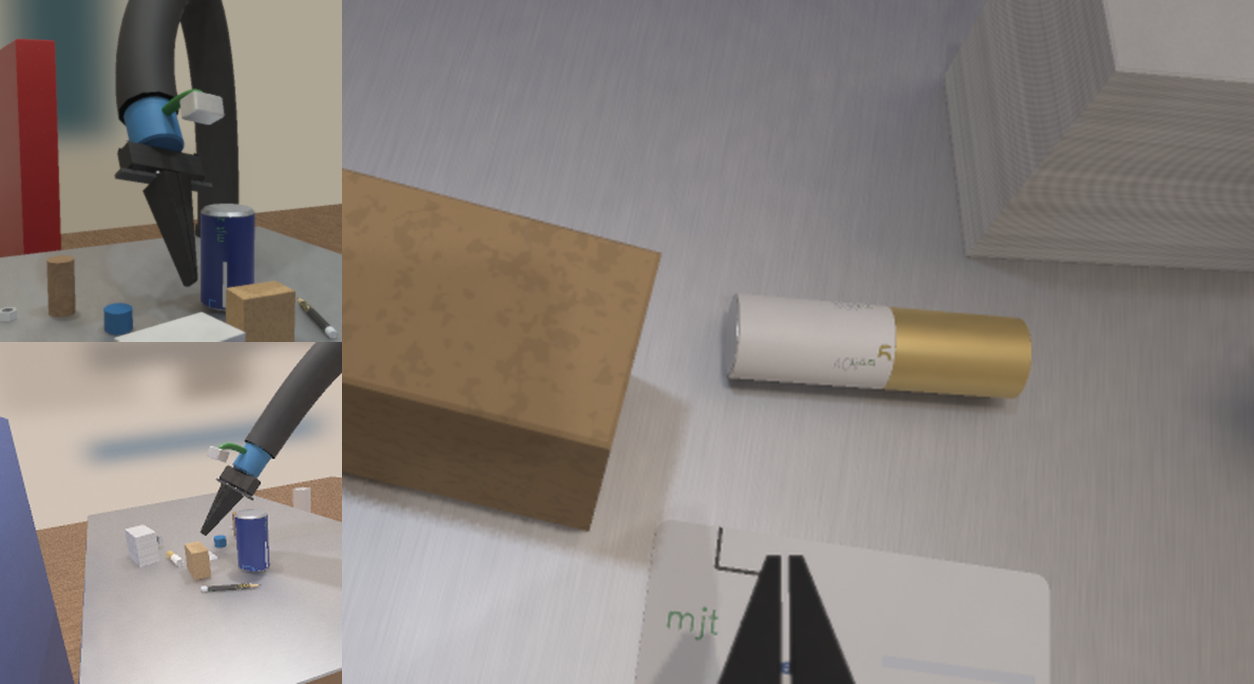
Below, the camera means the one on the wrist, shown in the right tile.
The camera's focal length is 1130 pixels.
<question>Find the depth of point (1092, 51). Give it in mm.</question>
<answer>216</answer>
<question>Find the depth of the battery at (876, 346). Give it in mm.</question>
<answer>241</answer>
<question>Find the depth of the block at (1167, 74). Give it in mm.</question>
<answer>209</answer>
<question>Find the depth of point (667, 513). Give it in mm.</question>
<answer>235</answer>
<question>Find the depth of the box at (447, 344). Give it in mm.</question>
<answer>176</answer>
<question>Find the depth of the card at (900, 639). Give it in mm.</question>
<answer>235</answer>
